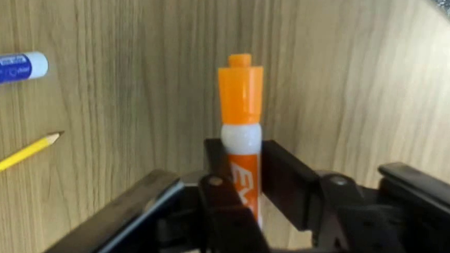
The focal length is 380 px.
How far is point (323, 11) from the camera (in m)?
0.198
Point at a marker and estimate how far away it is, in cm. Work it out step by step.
Location: (239, 77)
Edges: (222, 140), (261, 140)
Span in the image = 261 - 222 = 39 px
Physical span: about 1.6 cm
Distance = focal length * physical span / span in the image = 380 * 1.6 / 39 = 15.6 cm
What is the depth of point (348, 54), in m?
0.199
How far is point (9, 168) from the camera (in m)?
0.299
